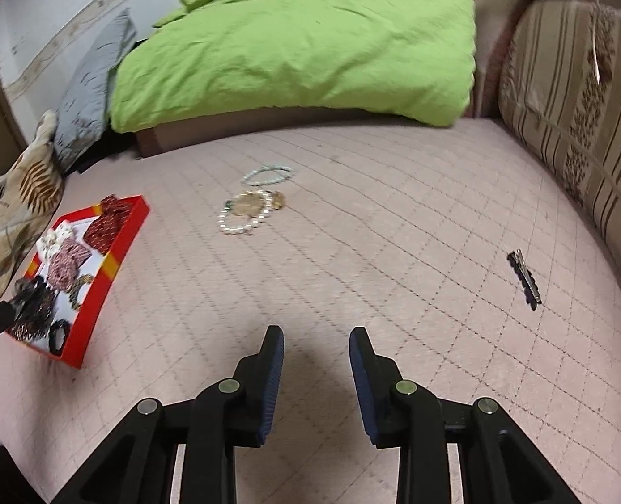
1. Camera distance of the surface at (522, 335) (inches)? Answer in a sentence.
In camera coordinates, the surface at (522, 335) has a depth of 6.8 in.
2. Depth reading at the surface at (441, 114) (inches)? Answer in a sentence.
The distance between the lens and the surface at (441, 114) is 15.3 in.
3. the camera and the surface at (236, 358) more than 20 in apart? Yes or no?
No
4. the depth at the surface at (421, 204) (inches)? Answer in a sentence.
The camera is separated from the surface at (421, 204) by 11.5 in.
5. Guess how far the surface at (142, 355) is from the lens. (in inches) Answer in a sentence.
Along the camera's viewing axis, the surface at (142, 355) is 8.5 in out.
